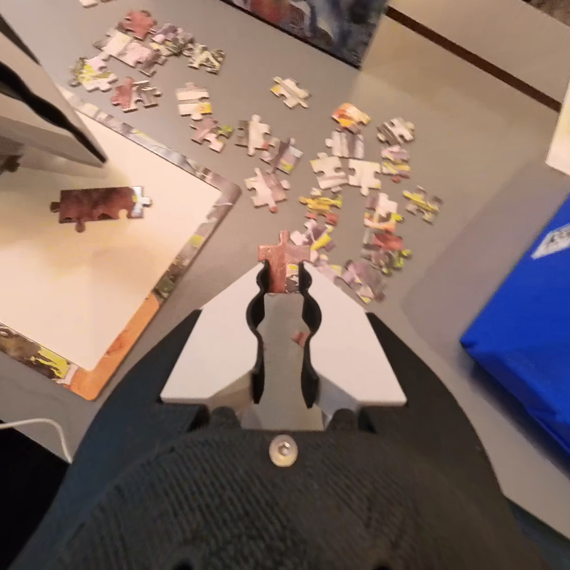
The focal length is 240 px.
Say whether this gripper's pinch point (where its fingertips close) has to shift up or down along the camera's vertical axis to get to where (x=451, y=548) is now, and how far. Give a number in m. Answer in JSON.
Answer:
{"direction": "down", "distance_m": 0.057}

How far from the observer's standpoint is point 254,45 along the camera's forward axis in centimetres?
27.7

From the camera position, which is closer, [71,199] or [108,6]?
[71,199]

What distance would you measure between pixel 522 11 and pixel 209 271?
579 mm

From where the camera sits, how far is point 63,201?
209 mm

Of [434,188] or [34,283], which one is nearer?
[34,283]

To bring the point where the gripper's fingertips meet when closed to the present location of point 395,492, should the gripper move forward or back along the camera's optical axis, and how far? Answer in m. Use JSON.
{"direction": "back", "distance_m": 0.109}

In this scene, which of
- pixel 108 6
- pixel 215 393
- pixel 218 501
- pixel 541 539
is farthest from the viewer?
pixel 108 6

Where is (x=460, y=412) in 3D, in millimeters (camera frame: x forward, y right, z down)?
(61, 45, 32)

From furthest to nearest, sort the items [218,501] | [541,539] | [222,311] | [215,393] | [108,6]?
[108,6] > [541,539] > [222,311] > [215,393] > [218,501]

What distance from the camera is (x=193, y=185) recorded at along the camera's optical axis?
0.749 ft

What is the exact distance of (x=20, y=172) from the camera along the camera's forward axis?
21.2 centimetres

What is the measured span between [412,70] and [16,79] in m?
0.386

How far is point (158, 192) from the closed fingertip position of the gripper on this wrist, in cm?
15.4

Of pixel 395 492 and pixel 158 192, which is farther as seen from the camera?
pixel 158 192

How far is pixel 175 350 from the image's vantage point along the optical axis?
7.7 cm

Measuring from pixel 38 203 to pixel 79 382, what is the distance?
6.23 inches

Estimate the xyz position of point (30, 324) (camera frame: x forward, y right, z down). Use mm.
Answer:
(186, -197, 31)

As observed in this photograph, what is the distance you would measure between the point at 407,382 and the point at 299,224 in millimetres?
187

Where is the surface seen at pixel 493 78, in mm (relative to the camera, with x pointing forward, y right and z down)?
(309, 269, -267)

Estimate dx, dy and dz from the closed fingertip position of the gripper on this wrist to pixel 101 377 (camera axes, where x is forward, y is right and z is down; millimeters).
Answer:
(30, -140, 85)

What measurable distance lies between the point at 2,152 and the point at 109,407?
0.297 m

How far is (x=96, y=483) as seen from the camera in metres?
0.048

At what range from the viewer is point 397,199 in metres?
0.252

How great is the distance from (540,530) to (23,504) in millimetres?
379

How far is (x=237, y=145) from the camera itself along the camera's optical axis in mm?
245

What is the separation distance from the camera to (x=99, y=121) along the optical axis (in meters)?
0.231
